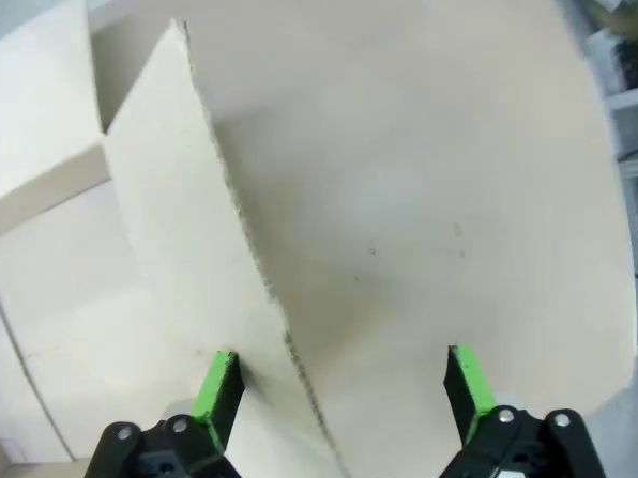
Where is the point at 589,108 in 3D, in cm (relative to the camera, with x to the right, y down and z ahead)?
(28.2, -13.9, 32.0)

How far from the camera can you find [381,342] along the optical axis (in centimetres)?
32.5

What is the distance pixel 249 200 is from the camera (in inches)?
12.10

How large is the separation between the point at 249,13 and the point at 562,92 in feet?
1.012

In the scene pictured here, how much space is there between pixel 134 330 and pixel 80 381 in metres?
0.089

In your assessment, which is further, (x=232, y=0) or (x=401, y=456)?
(x=401, y=456)

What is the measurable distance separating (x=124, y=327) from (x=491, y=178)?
0.351m

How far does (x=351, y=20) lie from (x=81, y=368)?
1.318 ft

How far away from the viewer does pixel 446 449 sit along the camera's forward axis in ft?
1.116

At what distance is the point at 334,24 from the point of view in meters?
0.298

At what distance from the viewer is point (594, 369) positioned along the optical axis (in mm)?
344

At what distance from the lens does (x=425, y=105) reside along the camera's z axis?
0.310 meters

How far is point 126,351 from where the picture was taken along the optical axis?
30.8cm

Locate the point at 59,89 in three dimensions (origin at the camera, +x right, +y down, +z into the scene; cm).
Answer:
(-16.9, -9.8, 19.9)

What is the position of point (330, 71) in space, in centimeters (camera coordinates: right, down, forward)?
(0.9, -14.0, 30.2)

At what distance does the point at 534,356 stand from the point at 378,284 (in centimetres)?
18.6

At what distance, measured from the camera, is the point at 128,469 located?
0.265ft

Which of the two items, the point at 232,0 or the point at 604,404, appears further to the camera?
the point at 604,404

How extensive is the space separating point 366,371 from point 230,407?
0.218 m

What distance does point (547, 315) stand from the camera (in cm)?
33.3
